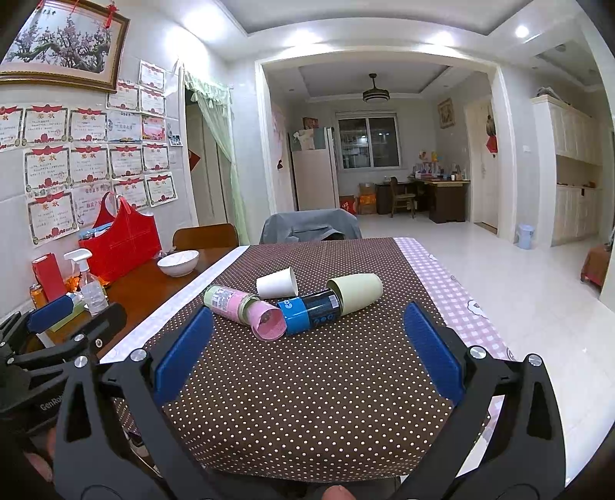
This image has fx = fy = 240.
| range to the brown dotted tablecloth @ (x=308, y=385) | 11.5 inches |
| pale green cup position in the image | (x=358, y=292) |
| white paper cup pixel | (x=278, y=283) |
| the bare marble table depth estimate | not in this picture |
